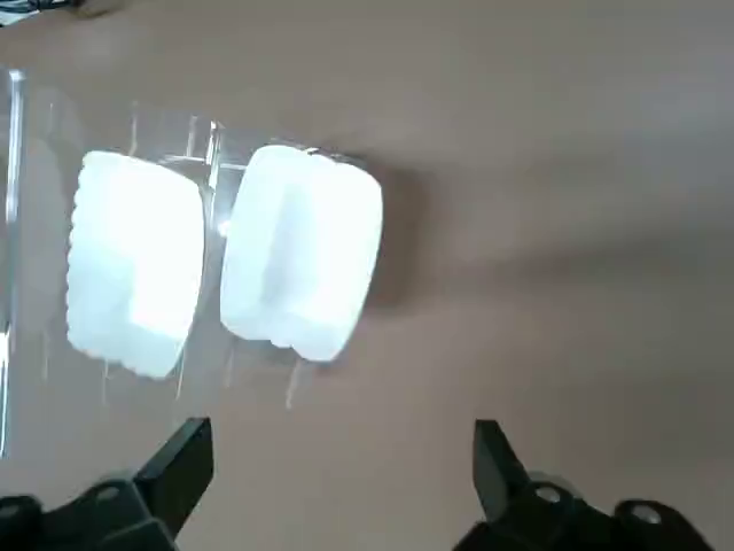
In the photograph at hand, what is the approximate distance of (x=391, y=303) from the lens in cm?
44.6

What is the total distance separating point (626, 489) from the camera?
16.89 inches

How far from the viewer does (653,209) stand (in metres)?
0.38

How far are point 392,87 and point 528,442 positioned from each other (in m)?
0.37

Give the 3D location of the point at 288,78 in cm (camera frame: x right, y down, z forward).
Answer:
(-7.7, -19.5, 42.4)

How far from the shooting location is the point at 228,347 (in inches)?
19.49

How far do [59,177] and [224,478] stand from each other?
0.40 m

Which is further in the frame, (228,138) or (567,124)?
(228,138)

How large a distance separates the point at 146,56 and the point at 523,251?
1.389ft

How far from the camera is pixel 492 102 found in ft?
1.28

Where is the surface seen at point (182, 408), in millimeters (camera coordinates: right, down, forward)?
(-222, 150, 528)

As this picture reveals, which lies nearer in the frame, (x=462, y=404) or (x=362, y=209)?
(x=362, y=209)

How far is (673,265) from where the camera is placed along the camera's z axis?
0.38 metres

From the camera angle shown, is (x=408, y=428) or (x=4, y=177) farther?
(x=4, y=177)

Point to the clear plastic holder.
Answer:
(22, 231)

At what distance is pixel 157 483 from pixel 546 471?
17.01 inches

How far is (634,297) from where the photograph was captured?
0.40 meters

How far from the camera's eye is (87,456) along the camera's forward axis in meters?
0.58
